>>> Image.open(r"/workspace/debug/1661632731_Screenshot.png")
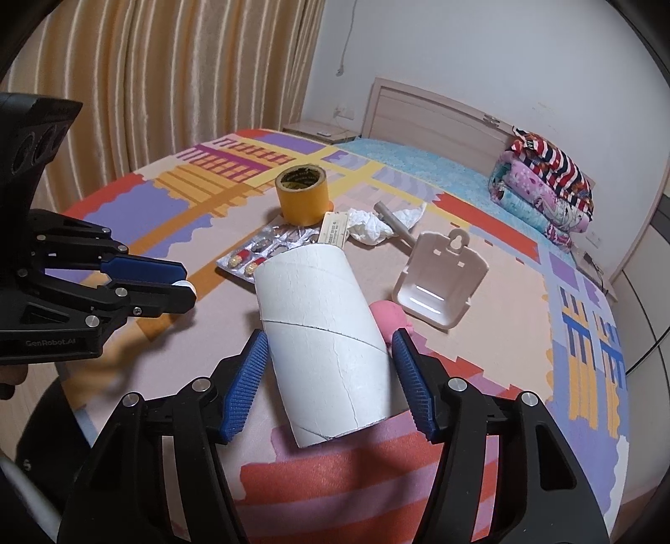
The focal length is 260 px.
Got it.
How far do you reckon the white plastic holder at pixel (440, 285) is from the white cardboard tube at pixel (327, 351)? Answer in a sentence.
distance from the white plastic holder at pixel (440, 285) to the white cardboard tube at pixel (327, 351) is roughly 11.3 cm
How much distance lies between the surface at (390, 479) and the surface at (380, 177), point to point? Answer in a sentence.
The surface at (390, 479) and the surface at (380, 177) sit about 36.2 cm from each other.
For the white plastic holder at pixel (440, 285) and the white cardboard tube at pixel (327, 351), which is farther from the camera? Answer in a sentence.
Given the white plastic holder at pixel (440, 285) and the white cardboard tube at pixel (327, 351), the farther one from the lens is the white plastic holder.
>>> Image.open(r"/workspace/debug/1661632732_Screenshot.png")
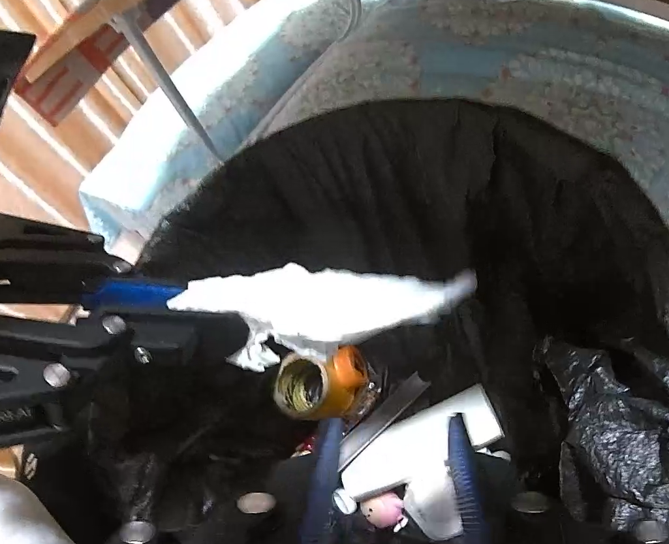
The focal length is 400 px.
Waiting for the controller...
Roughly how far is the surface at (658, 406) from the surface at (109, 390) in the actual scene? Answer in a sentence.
The surface at (658, 406) and the surface at (109, 390) sit about 20.9 cm from each other.
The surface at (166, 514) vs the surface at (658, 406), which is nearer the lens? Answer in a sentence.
In the depth comparison of the surface at (166, 514) and the surface at (658, 406), the closer one is the surface at (658, 406).
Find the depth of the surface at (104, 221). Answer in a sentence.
Relative to the camera, the surface at (104, 221) sits at a depth of 75.9 cm.
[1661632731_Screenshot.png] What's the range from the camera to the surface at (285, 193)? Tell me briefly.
The depth at the surface at (285, 193) is 21.2 cm.
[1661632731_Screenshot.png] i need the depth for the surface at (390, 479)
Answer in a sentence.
The camera is separated from the surface at (390, 479) by 10.2 cm.
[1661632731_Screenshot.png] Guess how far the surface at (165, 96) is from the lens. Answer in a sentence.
The surface at (165, 96) lies at roughly 86.6 cm from the camera.
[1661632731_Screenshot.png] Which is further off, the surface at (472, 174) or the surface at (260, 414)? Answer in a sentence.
Looking at the surface at (472, 174) and the surface at (260, 414), the one further back is the surface at (472, 174).
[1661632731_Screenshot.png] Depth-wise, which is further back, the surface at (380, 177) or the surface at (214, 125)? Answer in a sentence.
Between the surface at (380, 177) and the surface at (214, 125), the greater distance from the camera belongs to the surface at (214, 125).
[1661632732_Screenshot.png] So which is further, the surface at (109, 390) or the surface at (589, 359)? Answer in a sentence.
Comparing the surface at (589, 359) and the surface at (109, 390), the more distant object is the surface at (109, 390).
